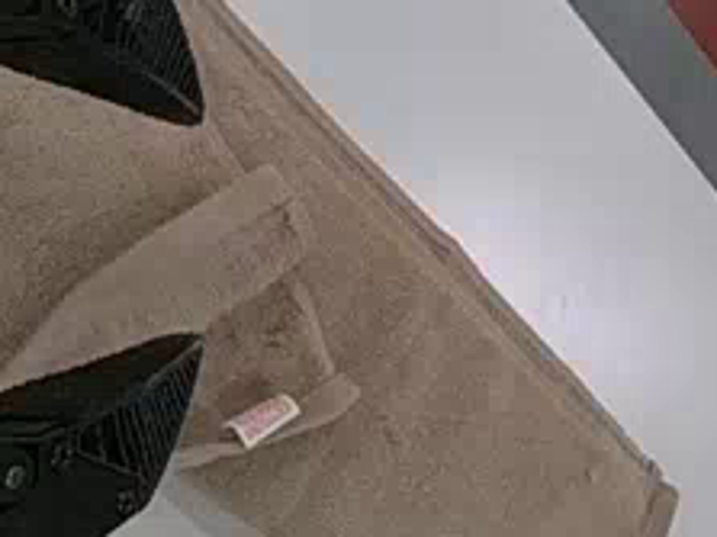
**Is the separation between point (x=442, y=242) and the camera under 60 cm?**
Yes.

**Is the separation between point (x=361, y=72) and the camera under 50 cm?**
Yes.

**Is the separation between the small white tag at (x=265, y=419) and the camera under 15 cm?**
No.

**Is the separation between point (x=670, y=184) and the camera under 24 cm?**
No.

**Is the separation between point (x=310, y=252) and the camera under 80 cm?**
Yes.

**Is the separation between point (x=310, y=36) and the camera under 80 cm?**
Yes.

